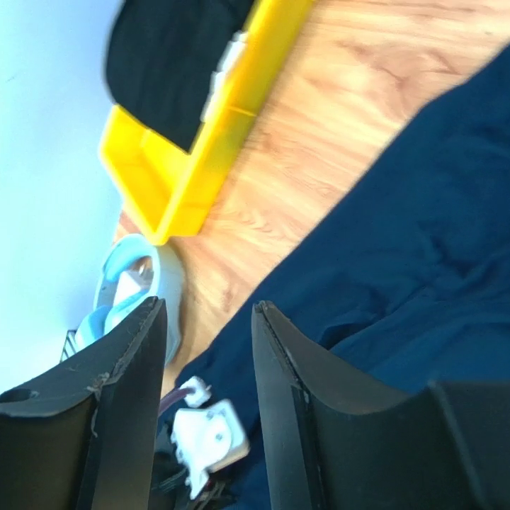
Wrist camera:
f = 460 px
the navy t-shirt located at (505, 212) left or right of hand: right
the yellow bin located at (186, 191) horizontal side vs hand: left
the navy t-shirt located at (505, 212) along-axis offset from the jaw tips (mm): 136
